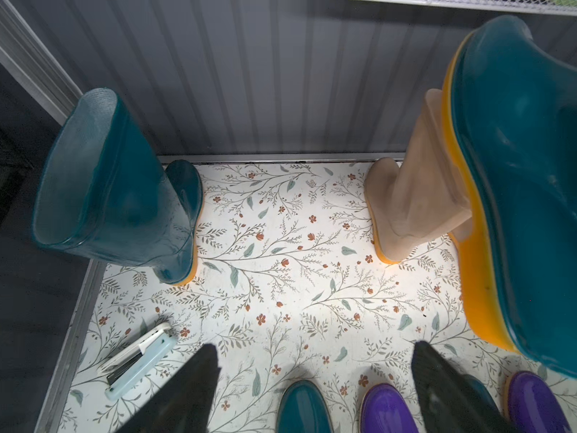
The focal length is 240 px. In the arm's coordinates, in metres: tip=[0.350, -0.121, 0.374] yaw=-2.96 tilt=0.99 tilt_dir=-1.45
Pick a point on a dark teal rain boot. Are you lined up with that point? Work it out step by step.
Dark teal rain boot: pixel (302, 414)
Going straight down, the gripper lands at: (293, 362)
Error right in the image ≈ 0.014 m
Error up in the image ≈ -0.060 m
Image right, in the arm's axes = (cos(yaw), sin(yaw)) = (cos(-2.96), sin(-2.96)) = (-0.984, -0.181)
Image up, in the arm's axes = (-sin(yaw), cos(yaw)) = (0.181, -0.984)
Move = error right × image right + error up × image up = 0.014 × (-0.984, -0.181) + (-0.060) × (0.181, -0.984) = (-0.025, 0.057) m
Target = tip + move = (0.350, -0.121) + (-0.025, 0.057) = (0.325, -0.064) m
Distance to move = √((-0.025)² + 0.057²) = 0.062 m
Lined up (within 0.02 m)? 0.062 ≥ 0.02, so no
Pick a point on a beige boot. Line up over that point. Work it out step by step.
Beige boot: pixel (418, 202)
Going straight down, the gripper lands at: (293, 362)
Error right in the image ≈ 0.164 m
Error up in the image ≈ 0.181 m
Image right, in the arm's axes = (cos(yaw), sin(yaw)) = (cos(-2.96), sin(-2.96)) = (-0.984, -0.181)
Image up, in the arm's axes = (-sin(yaw), cos(yaw)) = (0.181, -0.984)
Move = error right × image right + error up × image up = 0.164 × (-0.984, -0.181) + 0.181 × (0.181, -0.984) = (-0.129, -0.208) m
Target = tip + move = (0.350, -0.121) + (-0.129, -0.208) = (0.221, -0.329) m
Distance to move = √((-0.129)² + (-0.208)²) = 0.245 m
Lined up before the move (within 0.02 m)? 0.245 ≥ 0.02, so no
